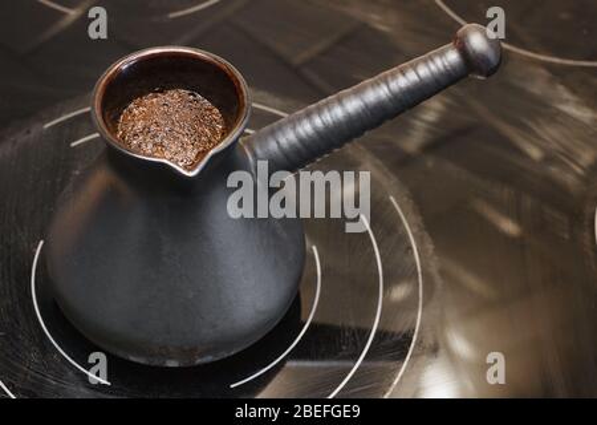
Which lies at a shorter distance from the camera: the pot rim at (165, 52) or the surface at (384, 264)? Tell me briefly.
The pot rim at (165, 52), it seems.
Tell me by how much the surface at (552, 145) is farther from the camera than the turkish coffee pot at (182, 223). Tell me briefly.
The gap is 0.166 m.
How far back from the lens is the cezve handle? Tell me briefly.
I'd estimate 0.526 m.
